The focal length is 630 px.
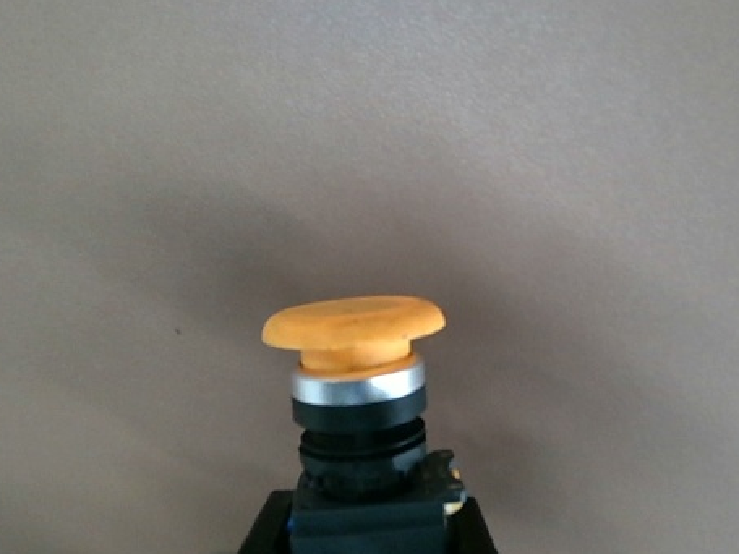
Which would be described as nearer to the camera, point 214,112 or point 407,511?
point 407,511

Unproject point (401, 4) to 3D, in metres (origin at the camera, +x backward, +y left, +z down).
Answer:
(-0.164, -0.008, -0.070)

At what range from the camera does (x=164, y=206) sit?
18.1 cm

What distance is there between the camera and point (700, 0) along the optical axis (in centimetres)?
15.6

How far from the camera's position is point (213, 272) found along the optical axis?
0.599ft

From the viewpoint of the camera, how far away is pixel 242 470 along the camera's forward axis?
0.19 metres

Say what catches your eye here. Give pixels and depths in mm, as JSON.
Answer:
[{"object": "button", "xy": [354, 339], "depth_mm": 126}]

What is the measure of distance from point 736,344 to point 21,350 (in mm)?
209

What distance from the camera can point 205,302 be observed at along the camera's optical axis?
185 mm

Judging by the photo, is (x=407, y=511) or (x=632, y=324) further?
(x=632, y=324)

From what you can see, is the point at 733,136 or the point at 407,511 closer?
the point at 407,511

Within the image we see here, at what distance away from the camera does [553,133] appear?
16.6 cm

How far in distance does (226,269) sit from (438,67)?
8.1 cm

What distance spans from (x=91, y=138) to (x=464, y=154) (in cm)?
10.2

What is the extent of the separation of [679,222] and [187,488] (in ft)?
0.54

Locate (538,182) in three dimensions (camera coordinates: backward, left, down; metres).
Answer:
(-0.168, -0.046, -0.026)

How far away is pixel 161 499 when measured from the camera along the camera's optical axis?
0.650 feet

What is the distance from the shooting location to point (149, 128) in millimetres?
177
